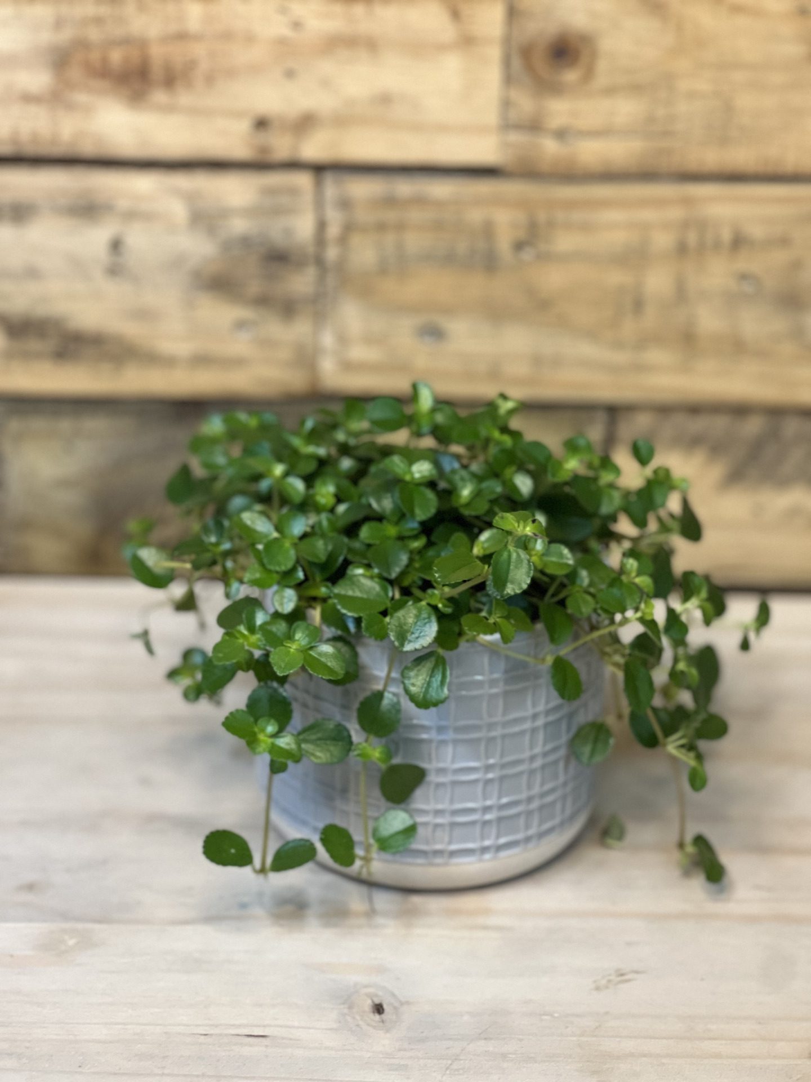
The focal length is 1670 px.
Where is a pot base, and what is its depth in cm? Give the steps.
Pixel: (458, 869)
Opposite edges: (284, 838), (576, 837)
Size in pixels = sqrt((576 - 284)**2 + (838 - 837)**2) = 292 px
Actual size ~ 11.7 cm
Depth = focal length * actual size / size in pixels = 1670 * 11.7 / 292 = 66.9 cm
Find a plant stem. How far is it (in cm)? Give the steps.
Pixel: (365, 778)
Opposite edges: (366, 876), (392, 646)
Size in pixels = sqrt((392 - 366)**2 + (876 - 646)**2) = 231 px
Actual size ~ 9.0 cm
Depth = focal length * actual size / size in pixels = 1670 * 9.0 / 231 = 65.1 cm
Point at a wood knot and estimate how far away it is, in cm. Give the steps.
Pixel: (560, 58)
Opposite edges: (524, 60), (595, 57)
Size in pixels = sqrt((595 - 524)**2 + (60 - 57)**2) = 71 px
Actual size ~ 3.8 cm
Depth = focal length * actual size / size in pixels = 1670 * 3.8 / 71 = 89.4 cm
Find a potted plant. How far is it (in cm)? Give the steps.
Pixel: (438, 634)
Opposite edges: (131, 530), (723, 730)
Size in pixels = sqrt((723 - 131)**2 + (730 - 530)**2) = 625 px
Actual size ~ 24.5 cm
Depth = focal length * actual size / size in pixels = 1670 * 24.5 / 625 = 65.5 cm
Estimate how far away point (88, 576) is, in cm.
101.7
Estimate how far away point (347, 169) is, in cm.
91.3
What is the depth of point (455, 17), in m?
0.878
